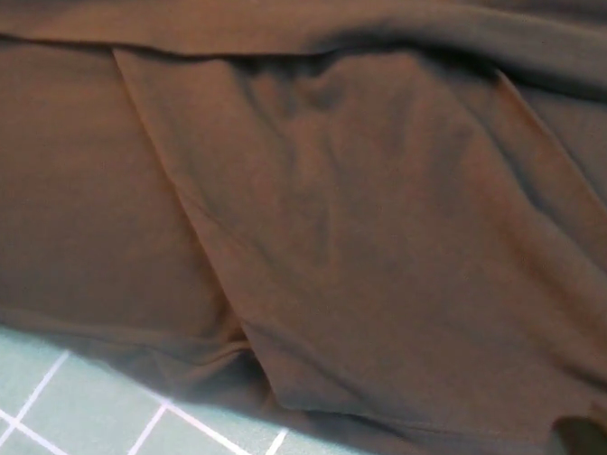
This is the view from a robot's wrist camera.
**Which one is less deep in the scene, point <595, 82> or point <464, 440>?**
Point <464, 440> is in front.

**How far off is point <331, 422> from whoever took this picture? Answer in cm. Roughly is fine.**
Approximately 34 centimeters.

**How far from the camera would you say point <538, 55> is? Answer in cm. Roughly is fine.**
39 centimeters.

